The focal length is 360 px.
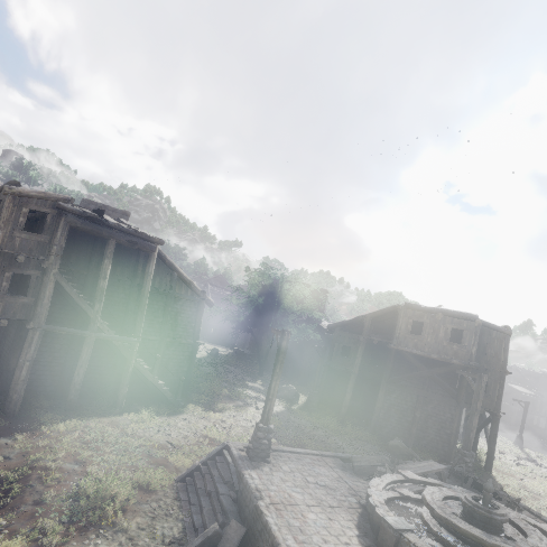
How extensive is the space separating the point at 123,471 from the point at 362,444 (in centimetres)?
1540

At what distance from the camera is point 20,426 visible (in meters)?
14.2

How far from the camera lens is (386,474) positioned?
1199cm

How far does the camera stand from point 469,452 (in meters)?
15.9

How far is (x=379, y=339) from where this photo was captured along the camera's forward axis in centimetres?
2627

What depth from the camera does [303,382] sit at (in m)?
37.5

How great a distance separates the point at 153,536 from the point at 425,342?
64.0 feet

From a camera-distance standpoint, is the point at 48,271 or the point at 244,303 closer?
the point at 48,271

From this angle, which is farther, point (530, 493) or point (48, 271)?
point (530, 493)

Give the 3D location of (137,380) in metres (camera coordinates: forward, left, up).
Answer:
(21.09, 8.27, -6.60)

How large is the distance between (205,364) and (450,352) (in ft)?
66.1

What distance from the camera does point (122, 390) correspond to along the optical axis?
720 inches

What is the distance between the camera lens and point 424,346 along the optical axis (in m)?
23.3

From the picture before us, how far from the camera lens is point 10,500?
392 inches

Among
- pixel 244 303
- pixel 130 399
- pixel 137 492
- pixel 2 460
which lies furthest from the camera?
pixel 244 303

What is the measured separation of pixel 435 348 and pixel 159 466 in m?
18.2

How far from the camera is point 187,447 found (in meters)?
15.3

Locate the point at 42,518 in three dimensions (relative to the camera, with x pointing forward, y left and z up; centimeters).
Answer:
(904, 625, -665)

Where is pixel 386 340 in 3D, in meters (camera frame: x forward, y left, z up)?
(26.10, -8.22, -5.05)

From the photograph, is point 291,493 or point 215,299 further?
point 215,299

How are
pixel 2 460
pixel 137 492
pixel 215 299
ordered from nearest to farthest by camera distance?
pixel 137 492 < pixel 2 460 < pixel 215 299

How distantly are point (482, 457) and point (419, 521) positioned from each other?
20.2m

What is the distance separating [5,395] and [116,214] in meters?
20.3
